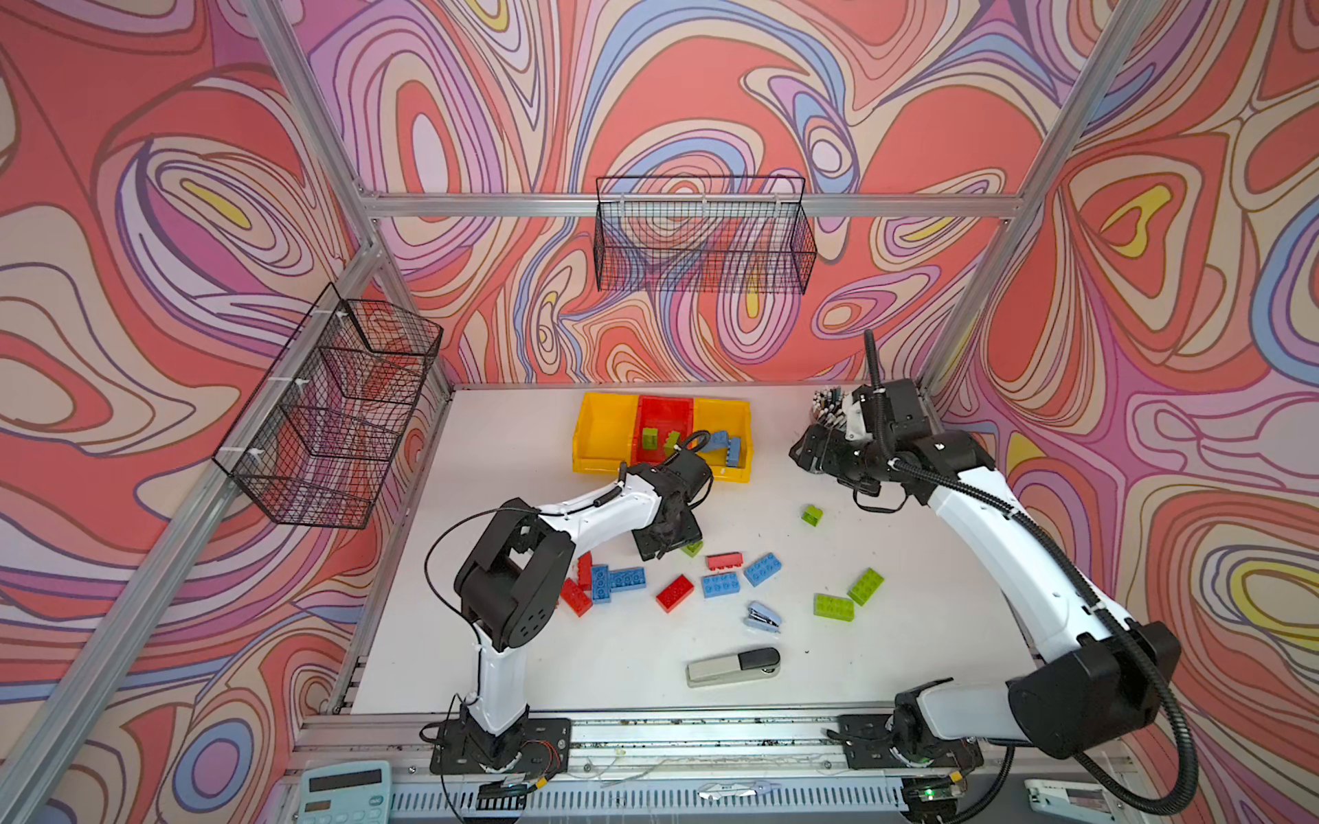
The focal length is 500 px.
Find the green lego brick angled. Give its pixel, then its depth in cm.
(869, 583), 89.6 cm
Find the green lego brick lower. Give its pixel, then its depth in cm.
(839, 609), 86.8 cm
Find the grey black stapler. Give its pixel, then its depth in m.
(762, 662), 0.780 m
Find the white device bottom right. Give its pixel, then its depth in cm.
(1056, 799), 68.3 cm
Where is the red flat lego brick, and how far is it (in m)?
(720, 561), 0.941 m
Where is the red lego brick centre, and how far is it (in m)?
(679, 590), 0.894 m
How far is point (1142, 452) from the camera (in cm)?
70.8
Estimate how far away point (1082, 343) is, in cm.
80.8
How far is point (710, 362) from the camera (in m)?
1.250
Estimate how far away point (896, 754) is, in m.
0.731
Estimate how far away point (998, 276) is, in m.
1.028
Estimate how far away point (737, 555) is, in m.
0.932
